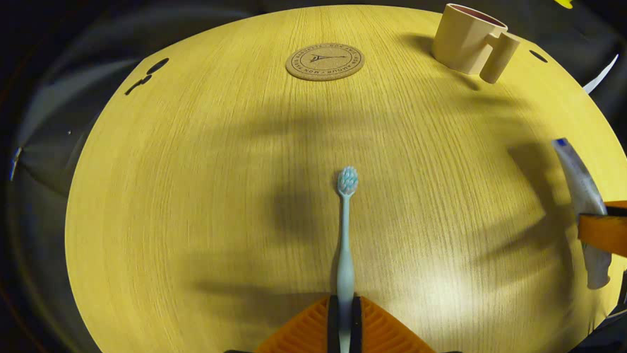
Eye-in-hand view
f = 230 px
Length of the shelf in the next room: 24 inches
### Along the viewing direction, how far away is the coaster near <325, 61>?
I'd say 9.1in.

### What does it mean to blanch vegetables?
Boil briefly, then chill in ice water

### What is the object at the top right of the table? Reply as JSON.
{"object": "mug"}

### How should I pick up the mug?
Grip it by the handle or around its body and keep it upright in case there is liquid inside.

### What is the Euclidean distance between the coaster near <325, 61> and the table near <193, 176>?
About 7.6in, straight-line.

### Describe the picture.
An orange-fingered gripper holds a pale toothbrush over a round, light wood-look table with a cork coaster and a mug near the far edge, while another orange gripper holds a pale, slender object at the right.

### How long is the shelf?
The shelf is 24 inches long.

